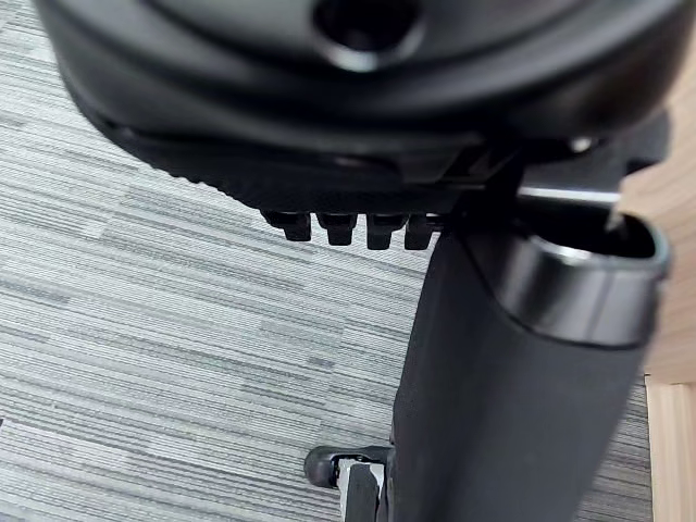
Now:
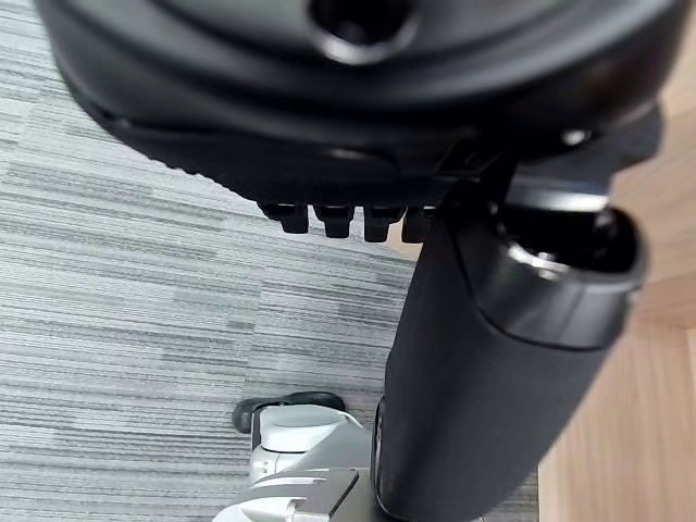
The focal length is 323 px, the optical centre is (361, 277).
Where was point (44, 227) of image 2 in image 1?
[151, 248]
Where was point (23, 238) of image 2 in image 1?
[131, 256]
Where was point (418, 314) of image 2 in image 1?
on the gripper
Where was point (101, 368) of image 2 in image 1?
[183, 392]
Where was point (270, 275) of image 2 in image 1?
[354, 312]
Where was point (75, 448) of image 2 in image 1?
[145, 476]
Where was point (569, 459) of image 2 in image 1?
out of view
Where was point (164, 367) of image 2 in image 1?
[242, 398]
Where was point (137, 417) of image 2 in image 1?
[209, 449]
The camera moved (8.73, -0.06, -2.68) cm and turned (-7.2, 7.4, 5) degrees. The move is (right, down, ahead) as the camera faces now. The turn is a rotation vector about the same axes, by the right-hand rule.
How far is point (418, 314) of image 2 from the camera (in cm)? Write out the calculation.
In image 1: it moves with the camera, so can't triangulate
Depth by eye ≈ 6.1 cm
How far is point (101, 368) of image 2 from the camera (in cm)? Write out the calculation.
In image 1: (183, 392)
Lens distortion: small
Corrected for the turn = (183, 392) rotated by (7.2, -7.4, -5) degrees = (143, 373)
Parallax in x = 143 - 101 = 42 px
Pixels from centre = 143 - 361 = -218 px
Depth = (focal length × move right - pixels from centre × move ahead) / parallax = (323 × 8.73 - (-218) × (-2.68)) / 42 = (2819.79 - 584.24) / 42 = 2235.55 / 42 = 53.2 cm
